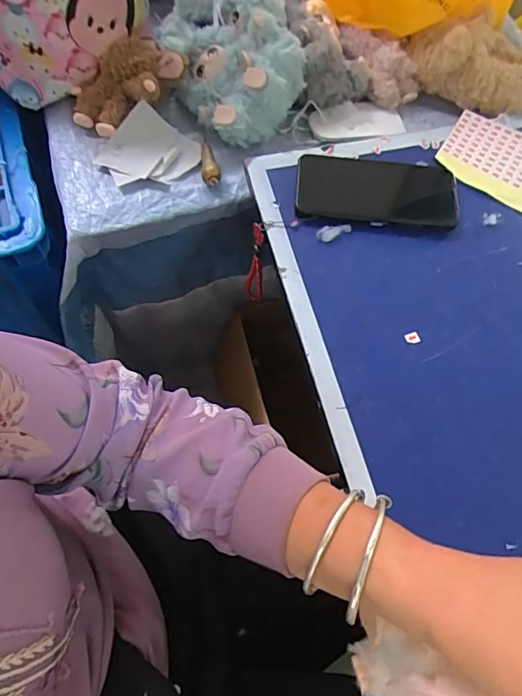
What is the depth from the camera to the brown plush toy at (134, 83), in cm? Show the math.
Edges: (159, 47), (80, 127)
Physical size across the line of sight ≈ 12.7 cm
Apparent size = √((159 − 80)² + (127 − 47)²) = 112 px
Focal length ≈ 490 px
Depth = focal length × physical size ÷ apparent size = 490 × 12.7 ÷ 112 = 55.6 cm
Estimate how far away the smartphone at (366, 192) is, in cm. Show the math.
Edges: (296, 185), (457, 200)
Physical size across the line of sight ≈ 16.9 cm
Apparent size = √((457 − 296)² + (200 − 185)²) = 162 px
Depth = focal length × physical size ÷ apparent size = 490 × 16.9 ÷ 162 = 51.1 cm
